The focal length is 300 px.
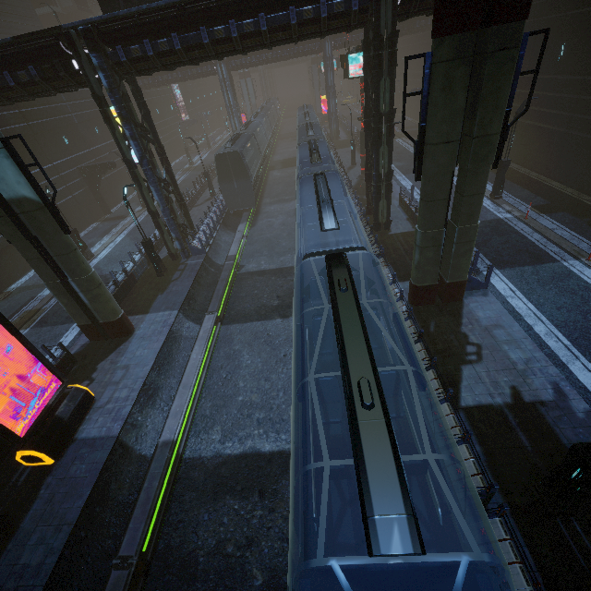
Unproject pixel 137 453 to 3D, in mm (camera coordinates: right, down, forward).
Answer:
(-5623, 5623, 10492)

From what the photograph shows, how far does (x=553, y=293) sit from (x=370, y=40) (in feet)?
49.6

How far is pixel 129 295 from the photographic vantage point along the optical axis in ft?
58.4

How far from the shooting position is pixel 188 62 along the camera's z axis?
565 inches

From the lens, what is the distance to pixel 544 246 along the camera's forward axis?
15.0m

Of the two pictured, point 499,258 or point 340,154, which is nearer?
point 499,258

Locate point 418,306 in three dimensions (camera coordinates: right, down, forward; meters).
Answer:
(5.45, 0.47, 13.06)

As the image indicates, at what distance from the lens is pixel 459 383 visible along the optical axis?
32.3 feet

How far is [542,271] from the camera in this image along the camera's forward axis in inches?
534

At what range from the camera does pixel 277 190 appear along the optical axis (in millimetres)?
32406

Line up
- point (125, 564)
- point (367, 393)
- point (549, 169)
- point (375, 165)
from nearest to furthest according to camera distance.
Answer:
point (367, 393) → point (125, 564) → point (375, 165) → point (549, 169)

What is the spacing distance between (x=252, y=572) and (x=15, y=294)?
23.3 m

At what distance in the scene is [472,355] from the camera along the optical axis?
10.6 metres

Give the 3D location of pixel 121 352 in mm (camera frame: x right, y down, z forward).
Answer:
(-8150, 2659, 13836)

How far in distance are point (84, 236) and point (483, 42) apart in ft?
103

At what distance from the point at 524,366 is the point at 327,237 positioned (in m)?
8.56

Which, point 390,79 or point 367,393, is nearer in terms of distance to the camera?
point 367,393

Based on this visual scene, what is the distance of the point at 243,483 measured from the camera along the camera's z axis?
31.2 ft

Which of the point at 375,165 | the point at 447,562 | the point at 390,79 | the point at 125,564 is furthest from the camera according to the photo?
the point at 375,165

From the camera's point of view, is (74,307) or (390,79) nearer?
(74,307)

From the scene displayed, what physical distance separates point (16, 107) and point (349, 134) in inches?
1425

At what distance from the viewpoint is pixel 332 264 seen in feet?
24.3

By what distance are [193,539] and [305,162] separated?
64.1 feet
